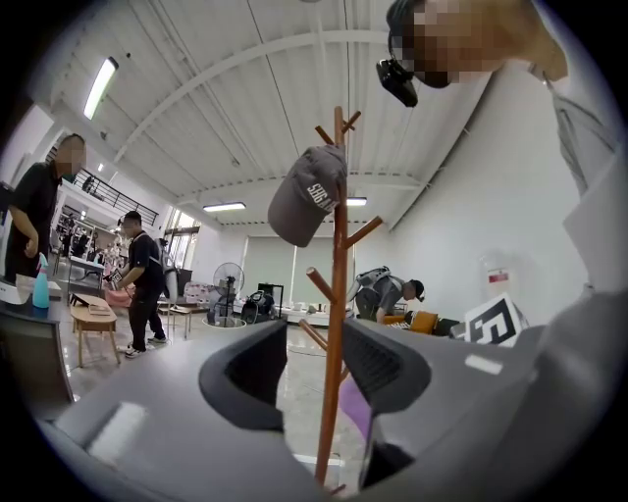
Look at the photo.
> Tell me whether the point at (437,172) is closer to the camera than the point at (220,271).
Yes.
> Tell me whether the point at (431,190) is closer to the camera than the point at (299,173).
No.
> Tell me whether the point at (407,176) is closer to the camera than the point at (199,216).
Yes.
